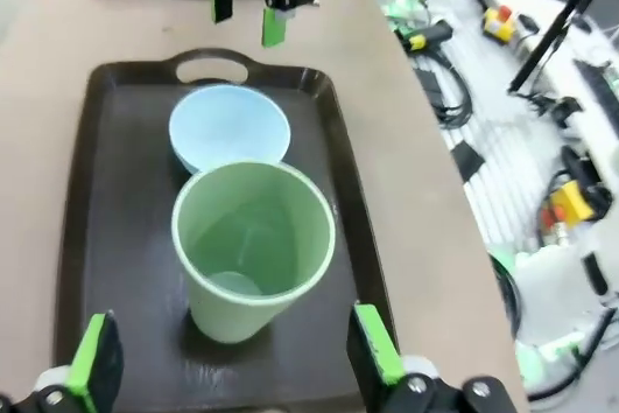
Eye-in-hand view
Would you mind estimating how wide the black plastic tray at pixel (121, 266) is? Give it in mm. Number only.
285

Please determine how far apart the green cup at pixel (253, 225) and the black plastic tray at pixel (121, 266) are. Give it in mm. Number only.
139

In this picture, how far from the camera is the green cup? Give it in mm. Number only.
301

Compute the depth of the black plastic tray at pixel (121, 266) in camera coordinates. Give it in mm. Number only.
360

